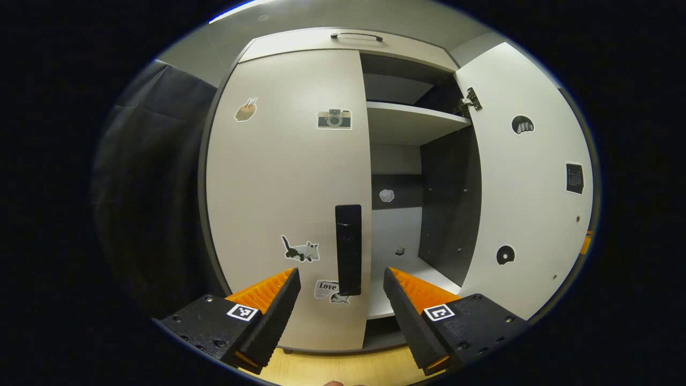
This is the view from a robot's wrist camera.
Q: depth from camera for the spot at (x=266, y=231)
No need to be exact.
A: I'd say 22 centimeters.
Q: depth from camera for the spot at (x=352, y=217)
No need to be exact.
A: I'd say 18 centimeters.
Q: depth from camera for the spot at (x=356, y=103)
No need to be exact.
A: I'd say 21 centimeters.
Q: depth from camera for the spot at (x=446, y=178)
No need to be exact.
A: I'd say 39 centimeters.
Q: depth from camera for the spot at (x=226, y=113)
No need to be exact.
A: I'd say 20 centimeters.
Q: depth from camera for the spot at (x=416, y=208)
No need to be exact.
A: I'd say 54 centimeters.
